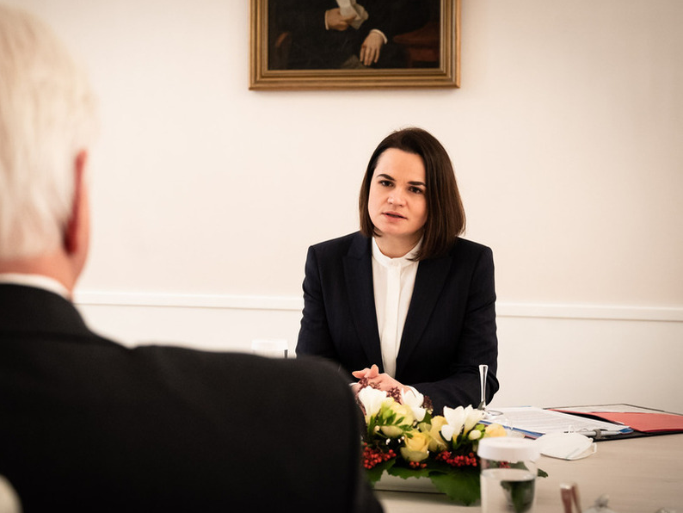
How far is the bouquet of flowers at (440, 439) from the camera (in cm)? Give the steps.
Edge pixels: (358, 400), (506, 433)
Physical size ≈ 30.1 cm
Size in the image = √((506 − 358)² + (433 − 400)²) = 152 px
Focal length ≈ 810 px
Distance = focal length × physical size / size in the image = 810 × 30.1 / 152 = 160.4 cm
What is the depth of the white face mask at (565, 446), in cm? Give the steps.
Edge pixels: (537, 446), (596, 446)
Physical size ≈ 14.5 cm
Size in the image = 596 − 537 = 59 px
Distance = focal length × physical size / size in the image = 810 × 14.5 / 59 = 199.1 cm
